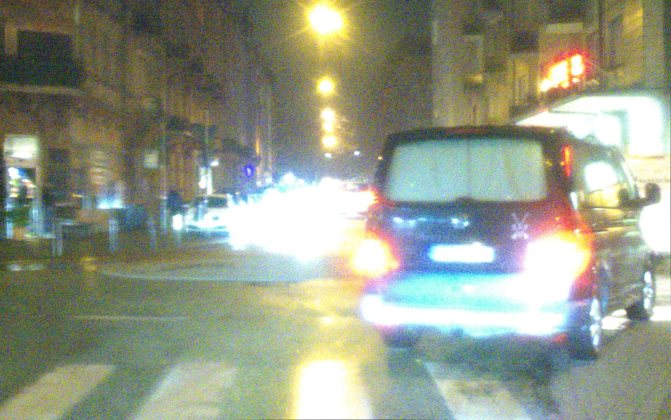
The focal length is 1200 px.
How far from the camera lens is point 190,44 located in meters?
59.9

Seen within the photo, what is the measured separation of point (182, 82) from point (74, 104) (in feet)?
83.4

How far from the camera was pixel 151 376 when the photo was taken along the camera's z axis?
9261 millimetres

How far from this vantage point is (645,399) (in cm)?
831

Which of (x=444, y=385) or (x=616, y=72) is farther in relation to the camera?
(x=616, y=72)

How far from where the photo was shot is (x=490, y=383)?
903 cm

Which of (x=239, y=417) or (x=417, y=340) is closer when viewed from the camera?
(x=239, y=417)

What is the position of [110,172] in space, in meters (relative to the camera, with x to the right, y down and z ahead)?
(-8.31, -1.25, 44.58)

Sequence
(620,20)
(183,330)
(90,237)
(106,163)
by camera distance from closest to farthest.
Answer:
(183,330)
(620,20)
(90,237)
(106,163)

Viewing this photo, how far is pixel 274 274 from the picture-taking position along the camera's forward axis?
18.4m

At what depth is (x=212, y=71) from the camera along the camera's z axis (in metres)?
66.7

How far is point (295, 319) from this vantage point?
13.2 m

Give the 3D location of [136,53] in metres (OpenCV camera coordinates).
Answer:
(-7.80, -6.00, 47.46)

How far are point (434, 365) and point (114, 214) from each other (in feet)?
113

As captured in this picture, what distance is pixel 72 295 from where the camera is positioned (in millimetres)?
16374

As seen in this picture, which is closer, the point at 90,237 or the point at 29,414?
the point at 29,414

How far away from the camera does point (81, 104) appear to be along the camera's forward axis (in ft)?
120

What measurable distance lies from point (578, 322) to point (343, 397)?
1932mm

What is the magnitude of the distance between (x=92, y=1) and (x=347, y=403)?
32.9m

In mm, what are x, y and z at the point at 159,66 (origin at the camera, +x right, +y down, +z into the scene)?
(-7802, -6208, 53696)

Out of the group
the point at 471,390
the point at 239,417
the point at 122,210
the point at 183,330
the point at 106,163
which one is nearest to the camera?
the point at 239,417

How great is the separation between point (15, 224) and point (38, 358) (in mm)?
25343

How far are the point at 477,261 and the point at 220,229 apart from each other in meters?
28.9
